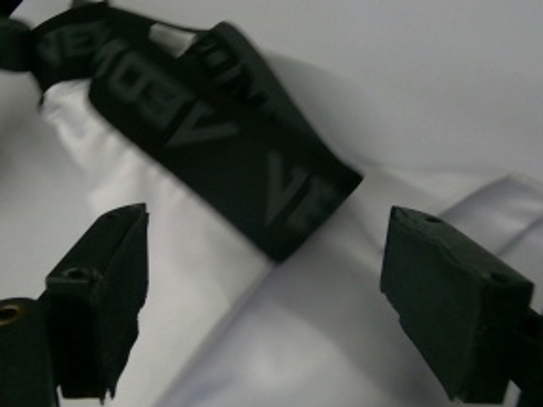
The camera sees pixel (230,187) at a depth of 6.2 in.
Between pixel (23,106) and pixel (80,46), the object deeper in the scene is pixel (23,106).
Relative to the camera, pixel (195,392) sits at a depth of 6.6 in.
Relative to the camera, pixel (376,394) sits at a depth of 5.7 in.
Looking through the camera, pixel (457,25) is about 7.7 in away.
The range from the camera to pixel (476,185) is 6.3 in.
